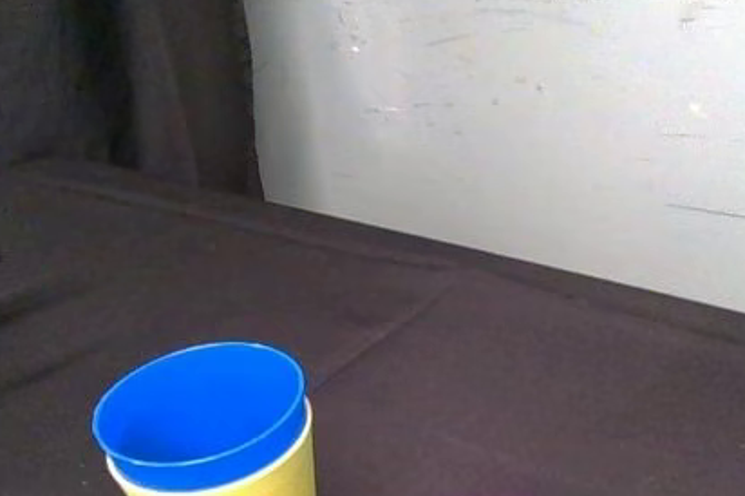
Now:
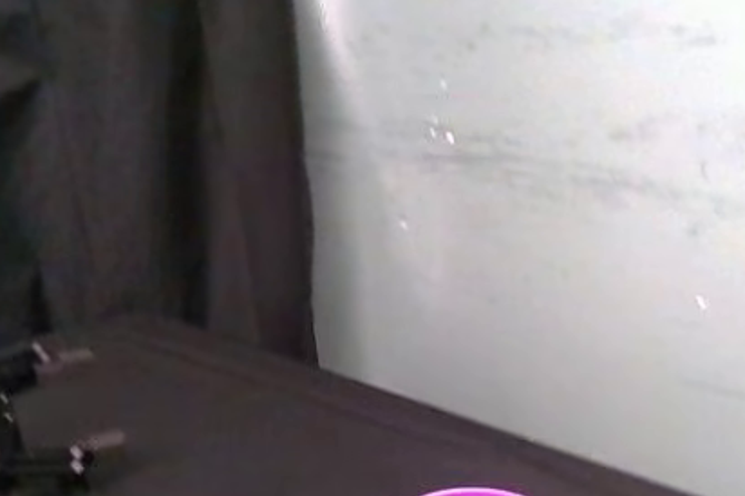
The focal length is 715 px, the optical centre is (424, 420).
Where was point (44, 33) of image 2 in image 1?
out of view
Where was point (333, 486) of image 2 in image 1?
[272, 309]
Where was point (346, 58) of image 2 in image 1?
out of view
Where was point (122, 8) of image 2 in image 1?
out of view
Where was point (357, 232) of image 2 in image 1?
[303, 63]
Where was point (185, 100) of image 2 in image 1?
out of view
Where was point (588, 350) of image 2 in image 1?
[566, 179]
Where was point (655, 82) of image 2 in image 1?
out of view
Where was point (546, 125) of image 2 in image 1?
out of view
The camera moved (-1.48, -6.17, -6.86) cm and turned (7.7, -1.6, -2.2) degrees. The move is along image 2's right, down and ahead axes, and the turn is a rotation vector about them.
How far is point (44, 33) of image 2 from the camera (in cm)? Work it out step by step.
In image 1: out of view, so can't triangulate
Estimated depth ≈ 72.7 cm
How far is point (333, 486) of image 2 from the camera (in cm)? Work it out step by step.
In image 1: (272, 309)
Lens distortion: small
With the camera's turn undone = (272, 309) rotated by (-7.7, 1.6, 2.2) degrees = (297, 401)
Parallax in y = 401 - 486 = -85 px
Pixels from centre = 401 - 420 = -19 px
Depth = (focal length × move down - pixels from centre × move ahead) / parallax = (715 × (-6.17) - (-19) × (-6.86)) / (-85) = (-4411.55 - 130.34) / (-85) = -4541.89 / (-85) = 53.4 cm
